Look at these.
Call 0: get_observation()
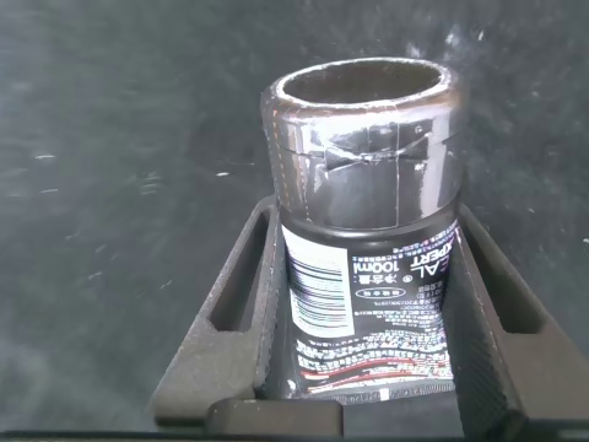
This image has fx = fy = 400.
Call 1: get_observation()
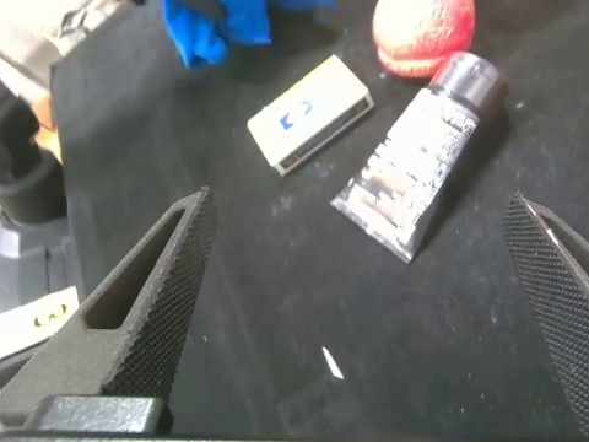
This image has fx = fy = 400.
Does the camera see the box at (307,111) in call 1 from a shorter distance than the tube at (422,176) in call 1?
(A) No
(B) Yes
A
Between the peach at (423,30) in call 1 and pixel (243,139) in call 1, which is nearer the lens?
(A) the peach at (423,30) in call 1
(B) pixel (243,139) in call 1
A
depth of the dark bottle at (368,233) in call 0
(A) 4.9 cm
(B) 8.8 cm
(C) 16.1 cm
B
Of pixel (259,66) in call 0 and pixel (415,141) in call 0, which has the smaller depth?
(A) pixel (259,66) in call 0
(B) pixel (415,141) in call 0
B
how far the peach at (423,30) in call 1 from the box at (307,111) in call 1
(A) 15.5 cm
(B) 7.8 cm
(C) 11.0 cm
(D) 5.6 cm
C
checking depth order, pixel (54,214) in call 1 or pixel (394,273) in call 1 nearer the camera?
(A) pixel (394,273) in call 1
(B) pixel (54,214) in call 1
A
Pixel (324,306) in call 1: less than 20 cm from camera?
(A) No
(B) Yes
A
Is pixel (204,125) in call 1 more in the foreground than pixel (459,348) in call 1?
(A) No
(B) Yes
A
